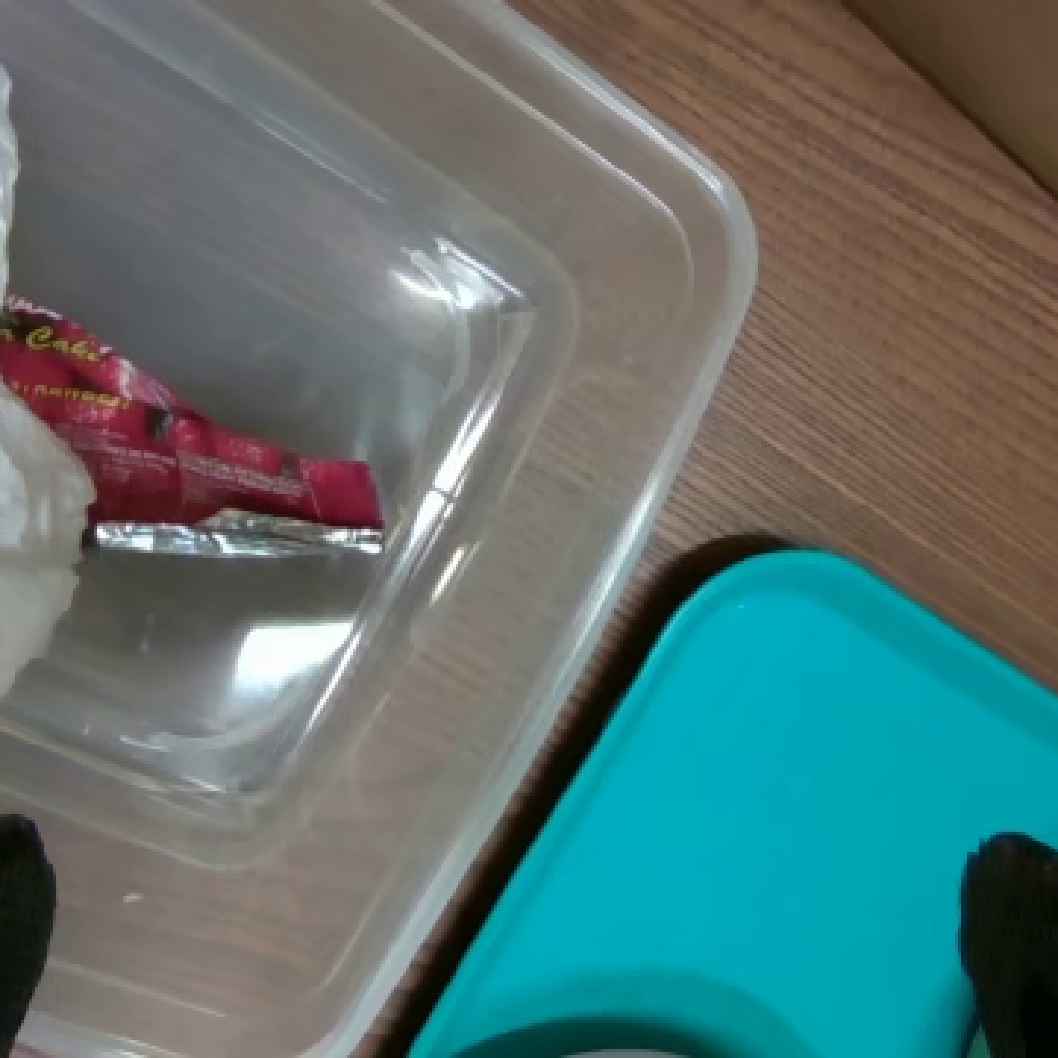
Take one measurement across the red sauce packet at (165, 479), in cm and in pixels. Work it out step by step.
Actual span: about 3.5 cm
Endpoints: (132, 548), (199, 411)
Apparent span = sqrt((199 - 132)^2 + (548 - 411)^2) = 153 px
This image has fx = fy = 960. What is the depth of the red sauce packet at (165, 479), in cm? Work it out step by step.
Distance from the camera = focal length * actual span / apparent span = 960 * 3.5 / 153 = 22.0 cm
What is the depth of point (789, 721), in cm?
30.8
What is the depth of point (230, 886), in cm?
26.6
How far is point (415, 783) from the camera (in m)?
0.277
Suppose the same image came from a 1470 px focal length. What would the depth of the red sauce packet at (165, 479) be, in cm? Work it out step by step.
Distance from the camera = focal length * actual span / apparent span = 1470 * 3.5 / 153 = 33.6 cm
